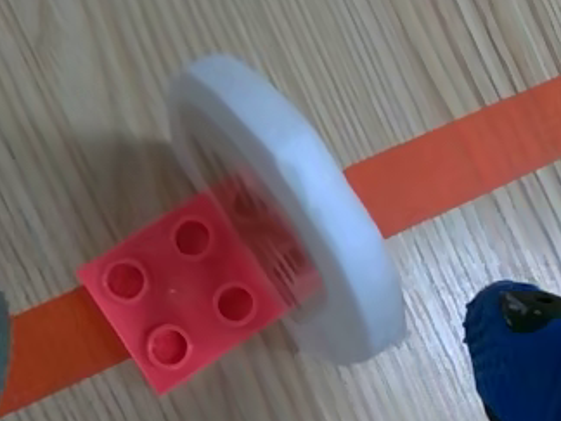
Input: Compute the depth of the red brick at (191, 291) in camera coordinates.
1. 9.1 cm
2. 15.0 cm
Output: 2.
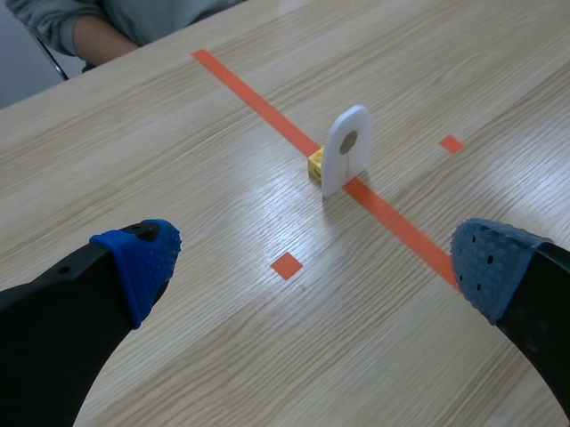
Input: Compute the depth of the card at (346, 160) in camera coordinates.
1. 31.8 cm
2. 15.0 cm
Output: 1.
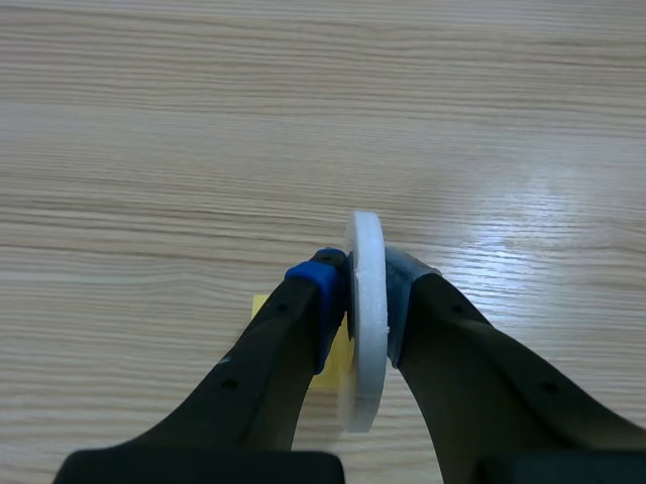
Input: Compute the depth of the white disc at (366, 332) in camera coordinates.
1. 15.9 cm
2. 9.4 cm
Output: 2.
